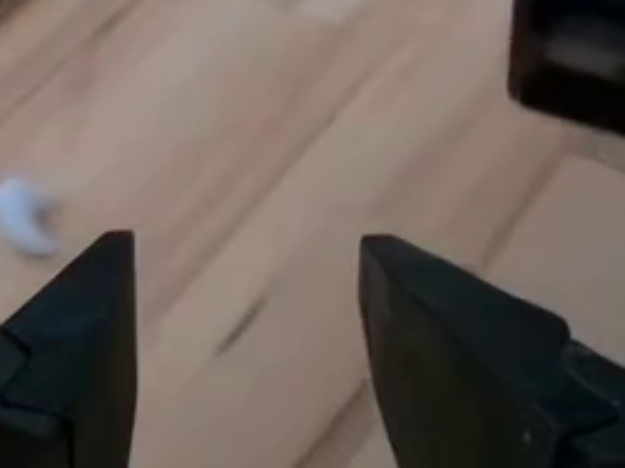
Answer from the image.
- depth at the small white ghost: 281 millimeters
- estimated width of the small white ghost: 21 millimeters
